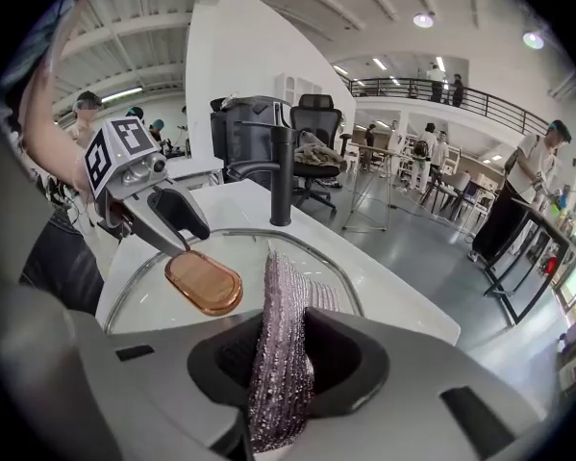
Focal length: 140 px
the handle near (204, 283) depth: 3.5 inches
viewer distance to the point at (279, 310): 3.2 inches
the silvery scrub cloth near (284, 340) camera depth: 2.7 inches
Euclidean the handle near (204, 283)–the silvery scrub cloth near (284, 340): 2.5 inches
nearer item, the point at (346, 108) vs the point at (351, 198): the point at (351, 198)
